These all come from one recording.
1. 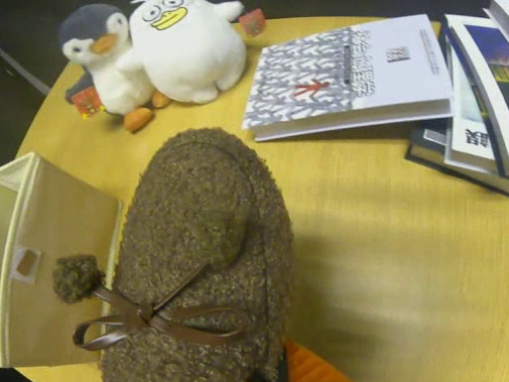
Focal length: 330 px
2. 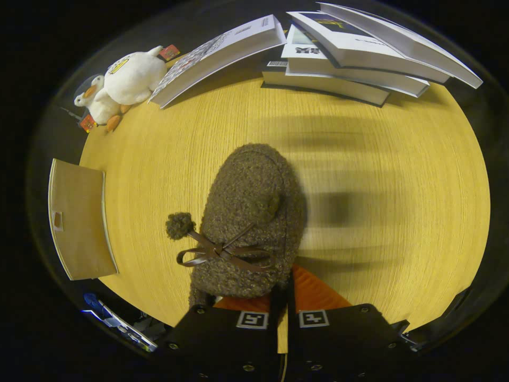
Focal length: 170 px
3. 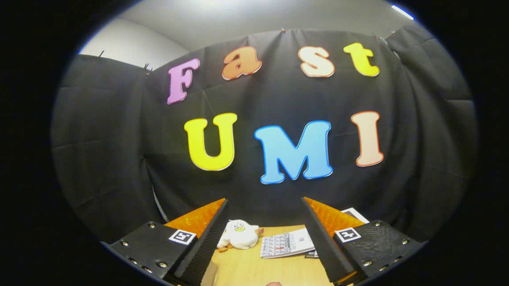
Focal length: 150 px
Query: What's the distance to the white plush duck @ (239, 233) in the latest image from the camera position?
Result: Approximately 20.6 inches
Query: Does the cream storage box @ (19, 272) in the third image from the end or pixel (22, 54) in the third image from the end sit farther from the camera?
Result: Pixel (22, 54) in the third image from the end
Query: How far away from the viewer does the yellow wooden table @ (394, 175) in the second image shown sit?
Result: Approximately 5.6 inches
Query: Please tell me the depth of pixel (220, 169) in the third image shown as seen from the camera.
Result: Approximately 28.3 inches
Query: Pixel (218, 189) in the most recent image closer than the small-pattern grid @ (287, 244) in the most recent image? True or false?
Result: False
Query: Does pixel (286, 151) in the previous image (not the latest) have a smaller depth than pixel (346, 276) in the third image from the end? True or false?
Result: True
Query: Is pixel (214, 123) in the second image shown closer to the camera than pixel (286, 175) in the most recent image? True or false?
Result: True
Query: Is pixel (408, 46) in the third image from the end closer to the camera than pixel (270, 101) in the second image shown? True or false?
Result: False
